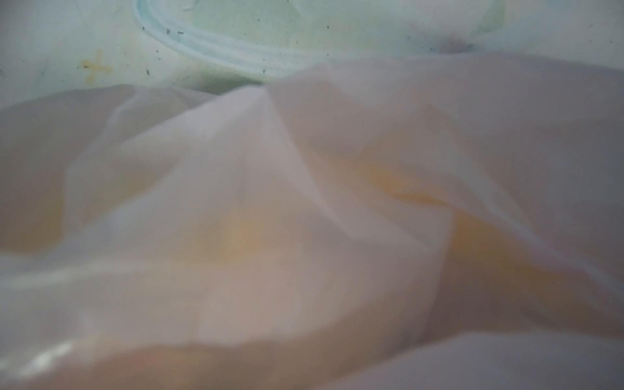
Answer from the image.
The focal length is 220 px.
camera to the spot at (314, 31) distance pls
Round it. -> I'd say 6 inches.
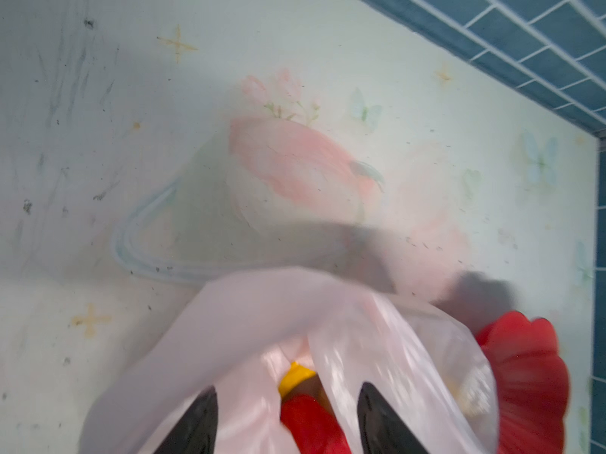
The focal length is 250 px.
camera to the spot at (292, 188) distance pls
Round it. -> I'd say 10 inches.
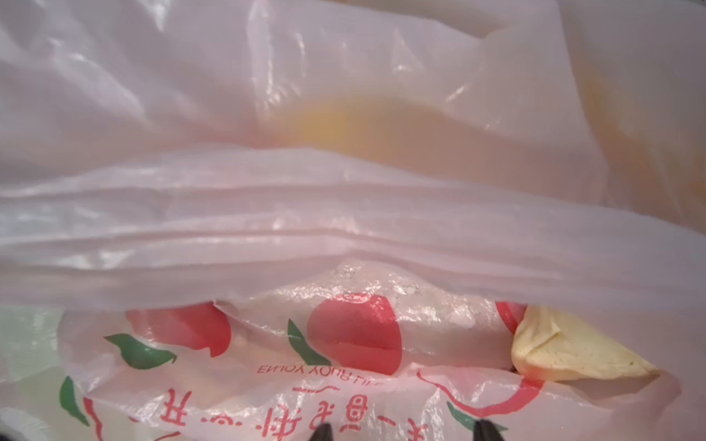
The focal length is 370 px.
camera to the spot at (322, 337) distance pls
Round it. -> I'd say 8 inches.
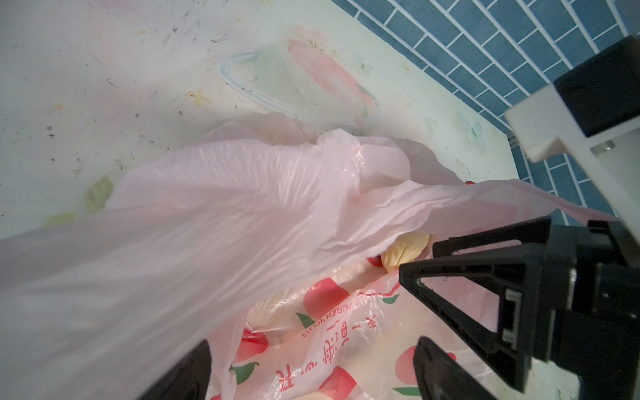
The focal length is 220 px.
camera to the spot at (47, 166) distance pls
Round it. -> I'd say 7 inches.
